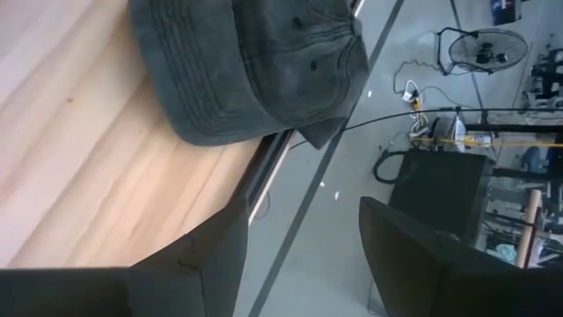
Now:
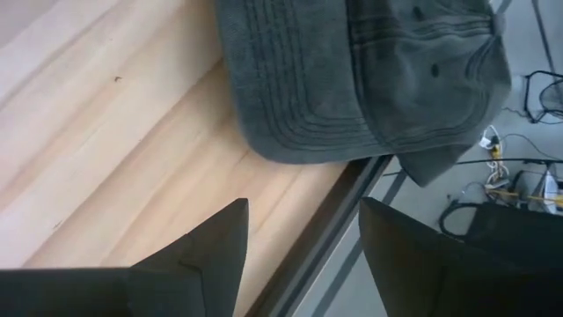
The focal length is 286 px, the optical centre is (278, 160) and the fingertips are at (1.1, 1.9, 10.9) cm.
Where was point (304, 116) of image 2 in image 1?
[217, 113]
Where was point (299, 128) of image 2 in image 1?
[215, 121]
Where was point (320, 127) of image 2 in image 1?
[231, 118]
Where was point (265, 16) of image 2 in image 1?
[177, 49]
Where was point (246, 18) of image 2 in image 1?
[164, 53]
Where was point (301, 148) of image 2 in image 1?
[220, 134]
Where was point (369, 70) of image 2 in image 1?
[258, 76]
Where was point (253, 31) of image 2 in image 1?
[170, 61]
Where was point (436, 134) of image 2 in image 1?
[317, 112]
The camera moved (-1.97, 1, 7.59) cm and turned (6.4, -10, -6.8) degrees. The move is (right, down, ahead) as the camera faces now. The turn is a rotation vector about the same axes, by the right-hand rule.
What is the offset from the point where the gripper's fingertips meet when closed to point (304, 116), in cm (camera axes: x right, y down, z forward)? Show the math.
Same point in image 1: (217, 113)
Lens distortion: small
Corrected for the turn = (217, 113) rotated by (-6.4, 10, 6.8) degrees = (272, 142)
Parallax in x = 272 - 304 = -32 px
Pixels from centre = 272 - 278 = -6 px
Depth = (focal length * move right - pixels from centre * move ahead) / parallax = (286 * (-1.97) - (-6) * 7.59) / (-32) = (-563.42 - (-45.54)) / (-32) = -517.88 / (-32) = 16.2 cm
Right of the camera = (x - centre x) * depth / focal length = (304 - 278) * 16.2 / 286 = 1.5 cm
Down from the camera = (y - centre y) * depth / focal length = (116 - 160) * 16.2 / 286 = -2.5 cm
From the fingertips = (right, down, depth) - fingertips = (1.5, -2.5, 16.2) - (1.1, 1.9, 10.9) = (0.4, -4.4, 5.3) cm
Between the fingers? no
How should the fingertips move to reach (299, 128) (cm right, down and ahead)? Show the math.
Same point in image 1: (215, 121)
Lens distortion: small
Corrected for the turn = (215, 121) rotated by (-6.4, 10, 6.8) degrees = (269, 150)
Parallax in x = 269 - 299 = -30 px
Pixels from centre = 269 - 278 = -9 px
Depth = (focal length * move right - pixels from centre * move ahead) / parallax = (286 * (-1.97) - (-9) * 7.59) / (-30) = (-563.42 - (-68.31)) / (-30) = -495.11 / (-30) = 16.5 cm
Right of the camera = (x - centre x) * depth / focal length = (299 - 278) * 16.5 / 286 = 1.2 cm
Down from the camera = (y - centre y) * depth / focal length = (128 - 160) * 16.5 / 286 = -1.8 cm
From the fingertips = (right, down, depth) - fingertips = (1.2, -1.8, 16.5) - (1.1, 1.9, 10.9) = (0.1, -3.7, 5.6) cm
Between the fingers? no
